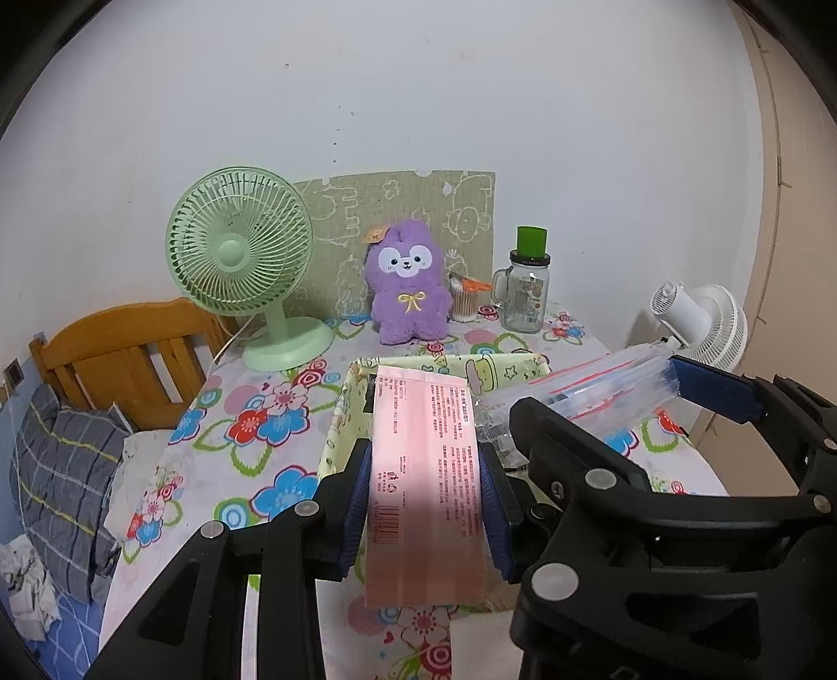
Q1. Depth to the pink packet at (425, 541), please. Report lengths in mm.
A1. Looks like 91 millimetres.

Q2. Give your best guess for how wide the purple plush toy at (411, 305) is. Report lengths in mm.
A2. About 119 millimetres across.

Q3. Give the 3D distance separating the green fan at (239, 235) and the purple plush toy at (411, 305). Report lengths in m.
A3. Best guess: 0.285 metres.

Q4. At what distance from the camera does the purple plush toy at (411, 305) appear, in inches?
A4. 20.2 inches, roughly.

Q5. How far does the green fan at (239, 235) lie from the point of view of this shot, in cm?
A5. Somewhere near 32.9 centimetres.

